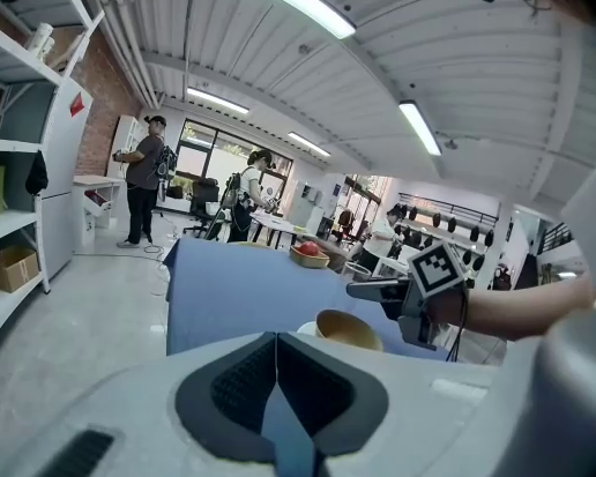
The real-world distance between pixel <224, 176> and pixel <155, 144> is approximately 3.15 metres.
Out of pixel <224, 176> and pixel <389, 114>, the one further from the camera is pixel <224, 176>.
As the crow flies, pixel <170, 211> to pixel <389, 114> is 5.04 metres.
The range from the camera to pixel <170, 211> is 3.71 metres.
The camera sees pixel <272, 183> at a depth of 5.19 metres.
The distance between the lens and pixel <278, 132> is 4.50 metres.
The direct distance between pixel <278, 132> and pixel <272, 183> works out to 1.50 metres.
Measured from the camera, pixel <171, 133> is 3.39 metres away.
